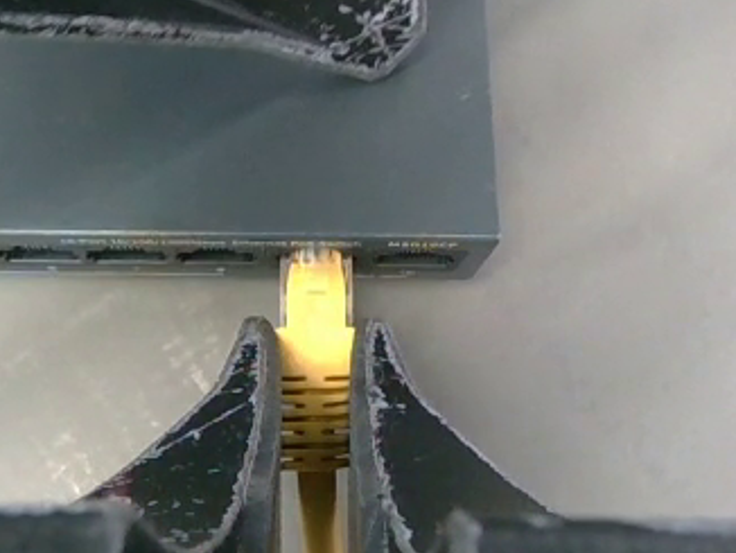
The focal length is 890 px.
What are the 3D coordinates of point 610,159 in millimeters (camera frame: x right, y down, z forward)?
(48, -23, 174)

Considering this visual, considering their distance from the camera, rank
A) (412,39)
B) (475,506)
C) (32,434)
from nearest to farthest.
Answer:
(475,506) → (412,39) → (32,434)

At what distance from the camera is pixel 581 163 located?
173mm

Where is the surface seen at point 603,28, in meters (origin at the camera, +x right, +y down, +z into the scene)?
(0.048, -0.051, 0.179)

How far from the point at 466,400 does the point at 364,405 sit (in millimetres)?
62

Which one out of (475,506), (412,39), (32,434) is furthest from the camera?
(32,434)

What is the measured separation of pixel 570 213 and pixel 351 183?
51mm

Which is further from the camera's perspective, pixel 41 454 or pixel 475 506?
pixel 41 454

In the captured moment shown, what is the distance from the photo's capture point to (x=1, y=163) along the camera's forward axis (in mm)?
142

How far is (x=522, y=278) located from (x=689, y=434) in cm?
4.1

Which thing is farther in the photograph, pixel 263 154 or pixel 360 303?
pixel 360 303

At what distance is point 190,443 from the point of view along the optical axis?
93mm

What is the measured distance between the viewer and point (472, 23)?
0.494 feet

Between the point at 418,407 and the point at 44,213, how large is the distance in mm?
72

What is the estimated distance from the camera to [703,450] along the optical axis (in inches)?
6.46

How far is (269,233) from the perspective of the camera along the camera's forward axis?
5.44 inches

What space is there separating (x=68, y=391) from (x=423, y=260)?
68 mm

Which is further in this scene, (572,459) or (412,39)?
(572,459)

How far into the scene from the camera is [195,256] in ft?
0.508

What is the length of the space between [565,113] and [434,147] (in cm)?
4.4

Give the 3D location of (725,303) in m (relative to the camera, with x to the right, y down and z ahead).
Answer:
(0.068, 0.005, 0.169)

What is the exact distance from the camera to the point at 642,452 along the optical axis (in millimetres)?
163

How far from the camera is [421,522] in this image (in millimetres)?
73
